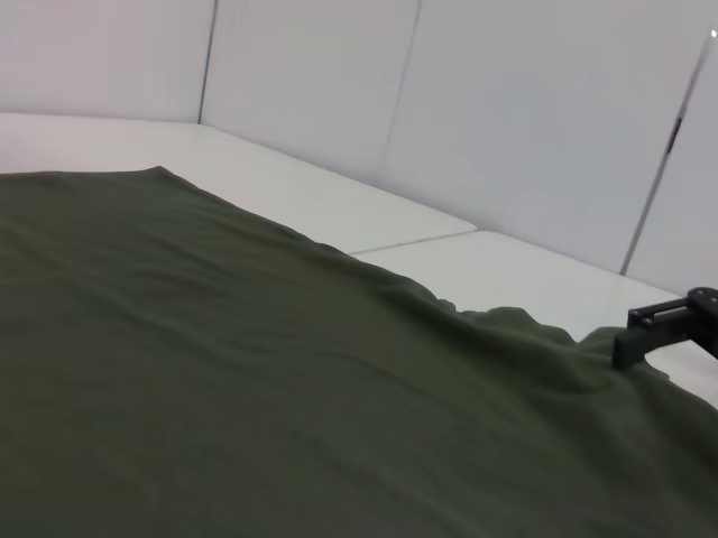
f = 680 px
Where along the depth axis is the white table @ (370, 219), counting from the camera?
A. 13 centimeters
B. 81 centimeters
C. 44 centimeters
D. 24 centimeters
B.

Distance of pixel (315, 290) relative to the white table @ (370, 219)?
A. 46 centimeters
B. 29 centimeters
B.

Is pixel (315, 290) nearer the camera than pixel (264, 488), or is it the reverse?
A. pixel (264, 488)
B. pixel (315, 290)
A.

